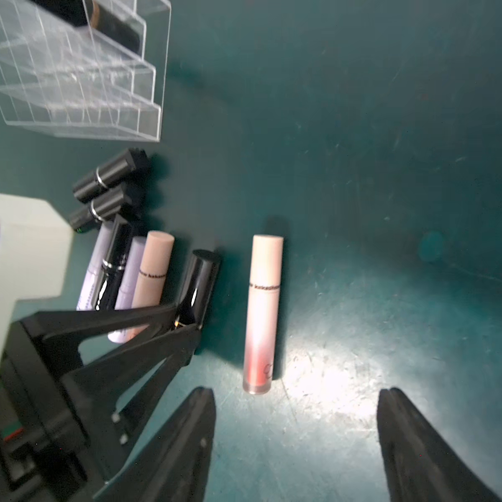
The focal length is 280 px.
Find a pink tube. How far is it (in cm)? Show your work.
Pixel: (268, 244)
Opposite edges: (256, 394), (268, 235)
Span in pixels = √((268 − 256)² + (394 − 235)²) = 159 px
True span ≈ 9.4 cm
Distance = focal length × true span / span in pixels = 280 × 9.4 / 159 = 16.6 cm
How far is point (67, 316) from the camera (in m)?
0.142
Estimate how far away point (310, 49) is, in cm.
17.5
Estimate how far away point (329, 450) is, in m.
0.174
